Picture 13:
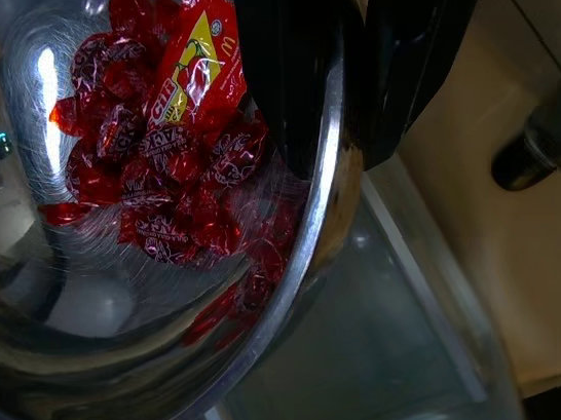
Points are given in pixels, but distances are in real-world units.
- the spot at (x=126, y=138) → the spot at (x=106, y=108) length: 1.5 cm
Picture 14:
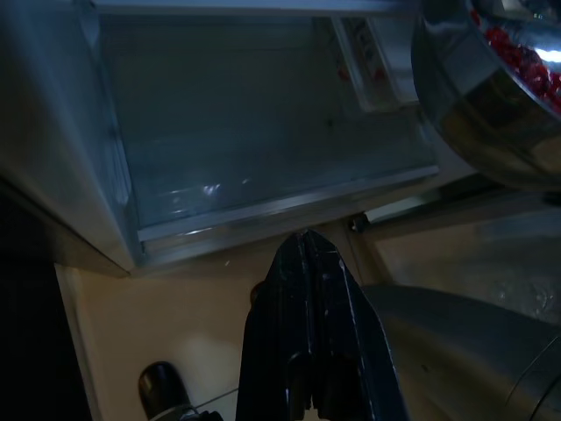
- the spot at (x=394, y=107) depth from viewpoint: 41.3 cm
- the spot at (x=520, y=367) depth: 23.7 cm
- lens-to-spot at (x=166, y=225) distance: 41.0 cm
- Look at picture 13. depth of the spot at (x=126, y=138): 14.8 cm
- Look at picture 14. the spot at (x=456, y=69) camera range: 21.0 cm
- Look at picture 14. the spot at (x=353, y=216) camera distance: 77.5 cm
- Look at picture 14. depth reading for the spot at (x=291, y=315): 7.4 cm
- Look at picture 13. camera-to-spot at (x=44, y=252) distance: 17.2 cm
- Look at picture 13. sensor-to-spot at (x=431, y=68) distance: 6.7 cm
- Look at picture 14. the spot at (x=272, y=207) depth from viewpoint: 45.9 cm
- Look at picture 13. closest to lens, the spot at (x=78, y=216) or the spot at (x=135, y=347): the spot at (x=135, y=347)
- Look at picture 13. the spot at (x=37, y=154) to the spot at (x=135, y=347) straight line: 9.1 cm
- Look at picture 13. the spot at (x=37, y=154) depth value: 17.4 cm
